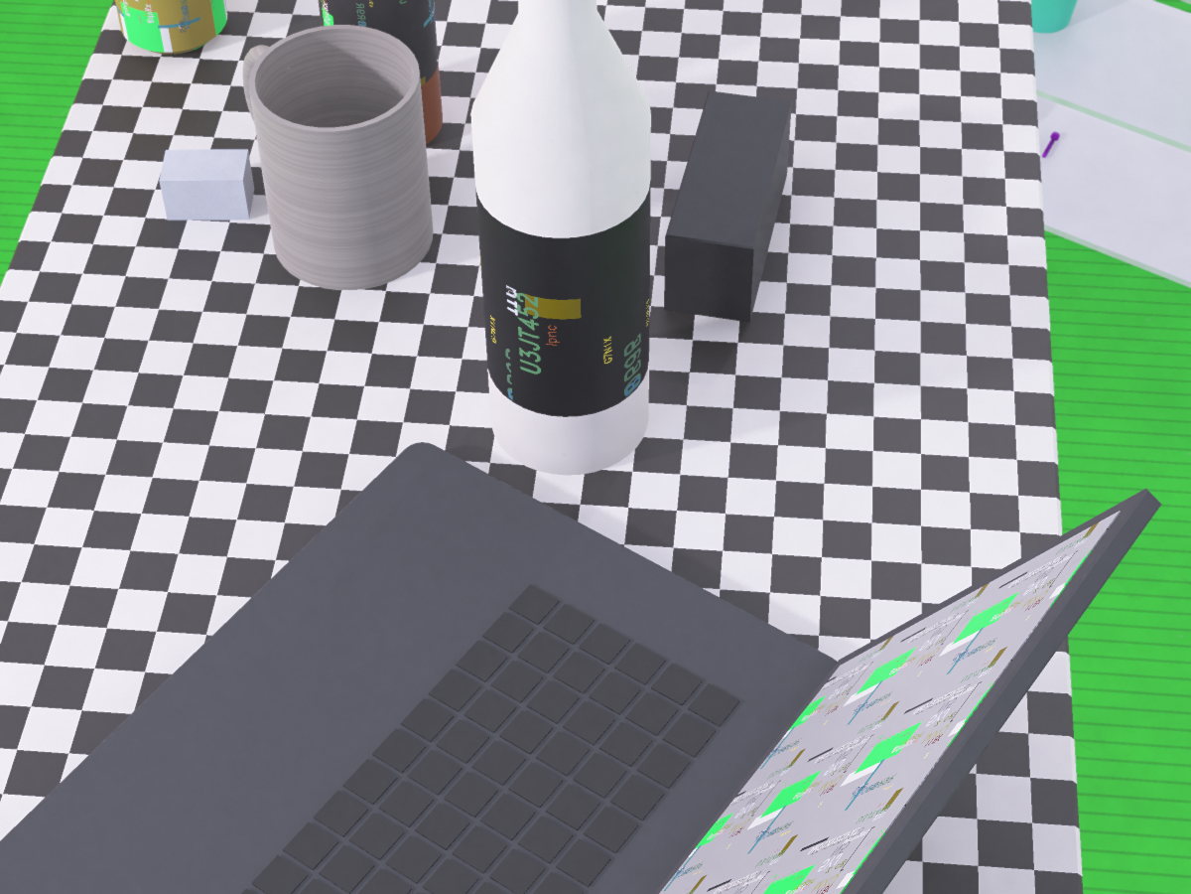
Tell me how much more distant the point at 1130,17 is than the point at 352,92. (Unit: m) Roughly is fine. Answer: Approximately 1.15 m.
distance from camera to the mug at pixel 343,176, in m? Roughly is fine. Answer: Approximately 1.10 m.
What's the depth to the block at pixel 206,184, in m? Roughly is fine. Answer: Approximately 1.18 m.
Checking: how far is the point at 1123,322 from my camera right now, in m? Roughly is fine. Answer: Approximately 2.26 m.
